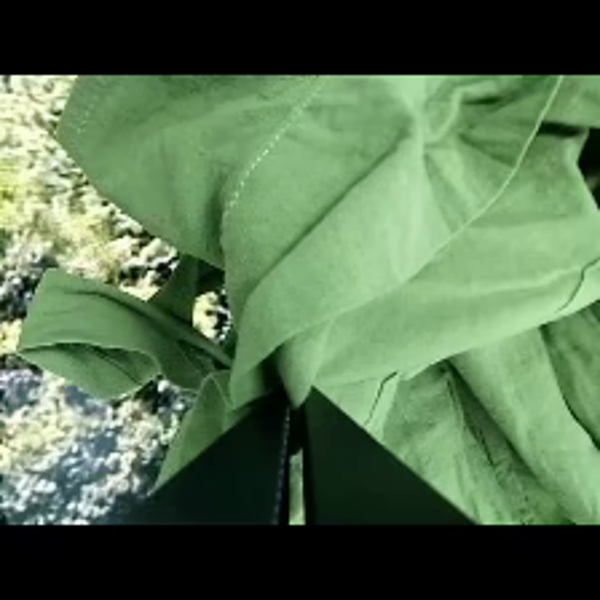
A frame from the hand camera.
Q1. What's the range from the camera to the surface at (87, 451) in m?
A1. 0.253

Q2. Any idea how far the surface at (54, 462) is from the surface at (119, 502) in m?
A2. 0.031

Q3. I'd like the distance from the camera to the surface at (54, 462). (in m)
A3. 0.249

Q4. Distance from the surface at (89, 411) to the surface at (14, 220) in m?
A4. 0.078

Q5. I'm wondering how far the surface at (41, 261) is from the surface at (73, 408). (in m)
A5. 0.058

Q6. What's the camera depth reading for the surface at (89, 411) in m?
A6. 0.252

